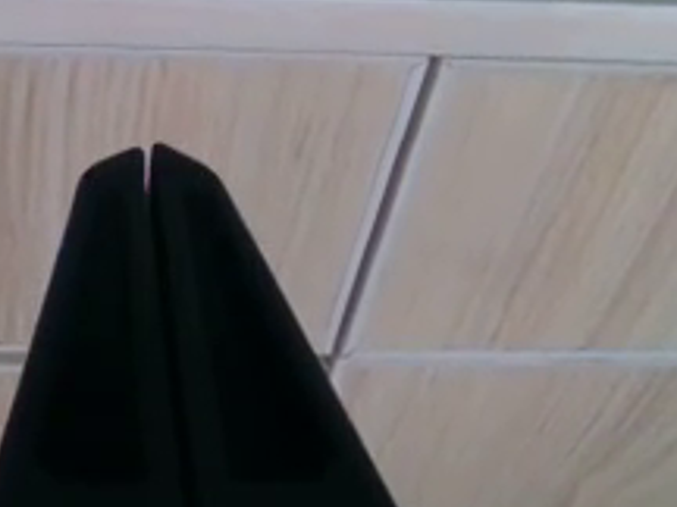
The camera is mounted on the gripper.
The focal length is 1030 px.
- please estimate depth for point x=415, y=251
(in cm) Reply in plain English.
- The range from the camera to point x=415, y=251 is 33.1 centimetres.
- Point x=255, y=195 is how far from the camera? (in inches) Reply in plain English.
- Point x=255, y=195 appears at a camera distance of 11.8 inches.
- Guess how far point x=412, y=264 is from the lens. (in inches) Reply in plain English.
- The distance between the lens and point x=412, y=264 is 13.2 inches.
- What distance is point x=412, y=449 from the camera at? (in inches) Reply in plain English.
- In camera coordinates, point x=412, y=449 has a depth of 16.1 inches.
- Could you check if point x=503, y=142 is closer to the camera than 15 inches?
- Yes.
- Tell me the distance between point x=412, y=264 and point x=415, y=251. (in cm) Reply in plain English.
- Point x=415, y=251 lies at a distance from point x=412, y=264 of about 0.6 centimetres.
